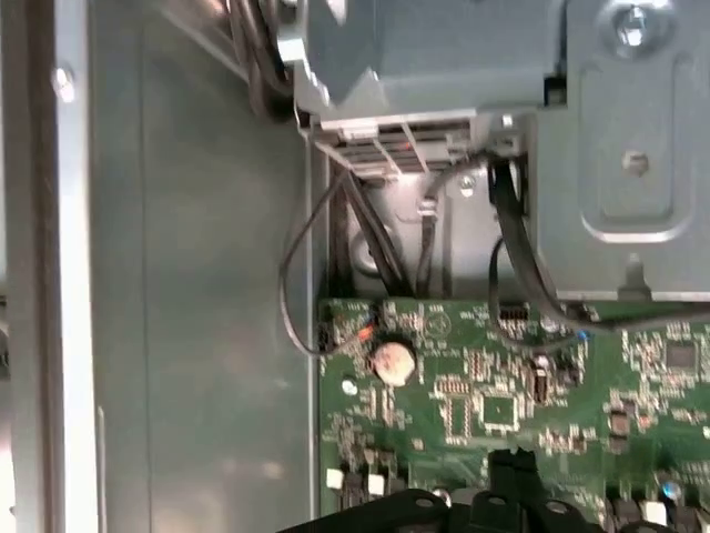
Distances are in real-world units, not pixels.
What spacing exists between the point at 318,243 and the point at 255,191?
67mm

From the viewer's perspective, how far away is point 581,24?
0.361 feet

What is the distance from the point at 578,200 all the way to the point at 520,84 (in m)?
0.034

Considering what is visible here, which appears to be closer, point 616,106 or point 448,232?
point 616,106

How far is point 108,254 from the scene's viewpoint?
0.300ft

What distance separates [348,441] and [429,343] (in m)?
0.063

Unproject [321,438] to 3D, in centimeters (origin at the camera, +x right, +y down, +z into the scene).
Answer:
(-1.6, 8.1, 21.8)

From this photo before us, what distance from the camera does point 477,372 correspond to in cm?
20.1

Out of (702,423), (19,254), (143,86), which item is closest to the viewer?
(19,254)

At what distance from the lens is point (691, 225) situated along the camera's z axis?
0.360ft

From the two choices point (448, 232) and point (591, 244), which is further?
point (448, 232)

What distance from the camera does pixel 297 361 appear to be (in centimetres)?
19.7

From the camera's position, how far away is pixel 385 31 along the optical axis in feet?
0.396

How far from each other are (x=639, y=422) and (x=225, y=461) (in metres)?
0.173

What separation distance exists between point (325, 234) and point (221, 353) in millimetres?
105

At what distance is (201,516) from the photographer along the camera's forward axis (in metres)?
0.118

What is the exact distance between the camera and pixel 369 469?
0.680 ft

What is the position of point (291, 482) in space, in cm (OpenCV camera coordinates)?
(-2.7, 9.0, 19.0)

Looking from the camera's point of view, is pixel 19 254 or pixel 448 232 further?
pixel 448 232

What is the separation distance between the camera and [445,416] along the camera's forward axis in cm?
20.5

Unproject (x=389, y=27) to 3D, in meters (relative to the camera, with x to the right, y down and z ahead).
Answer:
(0.010, -0.068, 0.120)

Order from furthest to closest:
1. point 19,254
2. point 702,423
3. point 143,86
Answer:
point 702,423 > point 143,86 > point 19,254

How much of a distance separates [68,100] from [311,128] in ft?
0.221
